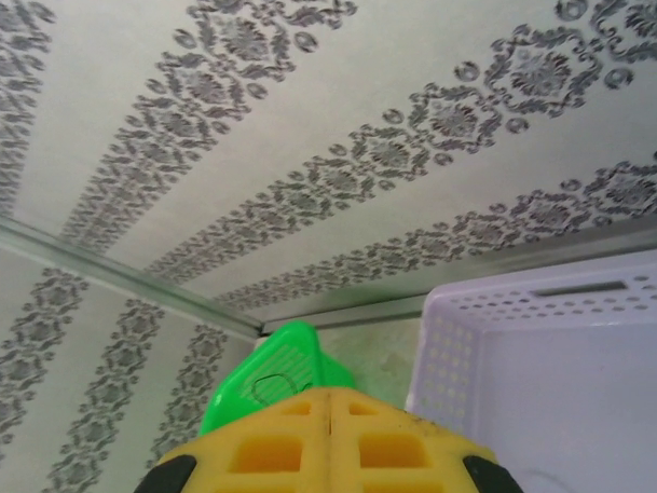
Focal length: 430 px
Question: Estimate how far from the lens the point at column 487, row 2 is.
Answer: Roughly 21.3 centimeters.

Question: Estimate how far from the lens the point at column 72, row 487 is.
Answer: Roughly 63.2 centimeters.

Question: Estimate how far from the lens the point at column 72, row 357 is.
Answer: Roughly 66.8 centimeters.

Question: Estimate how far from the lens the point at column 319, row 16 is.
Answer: Roughly 24.1 centimeters.

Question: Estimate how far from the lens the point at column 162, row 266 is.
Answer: Roughly 69.4 centimeters.

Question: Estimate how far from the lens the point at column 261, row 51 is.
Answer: Roughly 27.1 centimeters.

